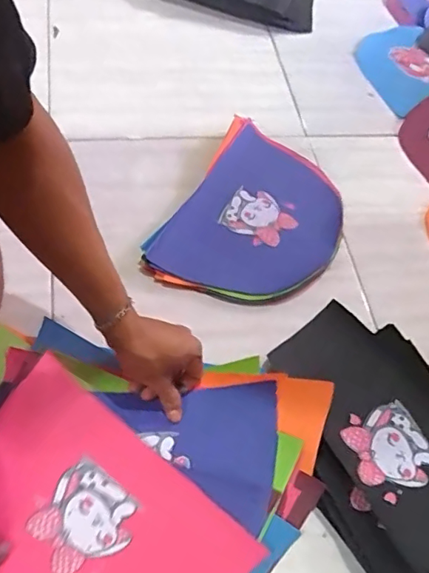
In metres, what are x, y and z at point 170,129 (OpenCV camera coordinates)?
(-0.067, -0.228, 0.769)

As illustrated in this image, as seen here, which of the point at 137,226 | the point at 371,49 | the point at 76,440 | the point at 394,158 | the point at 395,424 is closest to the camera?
the point at 76,440

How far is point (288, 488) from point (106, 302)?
0.258 m

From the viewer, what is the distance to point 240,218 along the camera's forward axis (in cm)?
68.9

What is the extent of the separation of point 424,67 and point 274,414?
0.717 metres

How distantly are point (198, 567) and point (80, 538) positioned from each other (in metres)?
0.110

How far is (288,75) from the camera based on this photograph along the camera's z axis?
2.913ft

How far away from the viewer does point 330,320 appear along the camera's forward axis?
24.67 inches

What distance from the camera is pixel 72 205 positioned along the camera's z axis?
0.421 meters

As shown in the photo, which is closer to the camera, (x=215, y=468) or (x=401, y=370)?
(x=215, y=468)

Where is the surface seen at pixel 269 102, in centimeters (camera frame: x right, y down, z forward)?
(8.3, -28.8, 84.4)

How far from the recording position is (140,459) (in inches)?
19.89

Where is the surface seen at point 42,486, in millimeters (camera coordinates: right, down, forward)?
(-162, 188, 467)

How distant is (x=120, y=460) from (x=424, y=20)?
99.4cm

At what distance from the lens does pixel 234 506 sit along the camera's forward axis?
19.91 inches

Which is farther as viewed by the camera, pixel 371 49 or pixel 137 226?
pixel 371 49

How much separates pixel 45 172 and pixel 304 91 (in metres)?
0.581

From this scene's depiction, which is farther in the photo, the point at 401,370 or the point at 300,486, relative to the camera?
the point at 401,370

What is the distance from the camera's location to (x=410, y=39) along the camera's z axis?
3.242 ft

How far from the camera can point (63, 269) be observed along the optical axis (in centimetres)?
45.0

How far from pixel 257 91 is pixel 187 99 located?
0.379 feet

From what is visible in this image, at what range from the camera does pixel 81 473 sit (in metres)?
0.485

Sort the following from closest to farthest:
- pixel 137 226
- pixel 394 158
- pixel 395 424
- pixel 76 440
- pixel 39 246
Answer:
pixel 39 246 → pixel 76 440 → pixel 395 424 → pixel 137 226 → pixel 394 158
